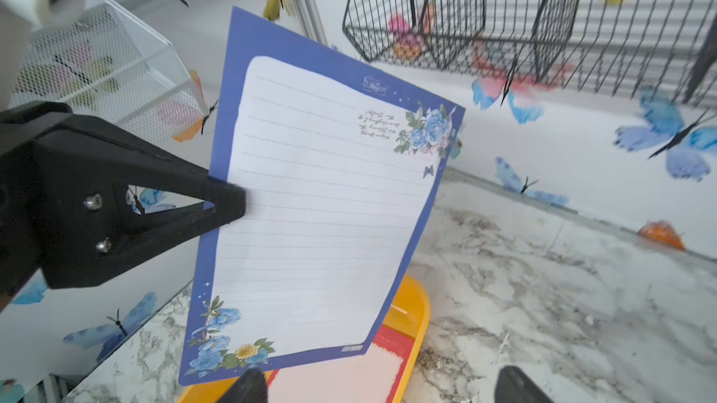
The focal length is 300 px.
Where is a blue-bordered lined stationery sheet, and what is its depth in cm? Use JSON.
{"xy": [322, 207], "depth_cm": 17.5}
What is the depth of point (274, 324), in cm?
20.0
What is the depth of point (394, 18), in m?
0.49
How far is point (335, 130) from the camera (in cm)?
15.8
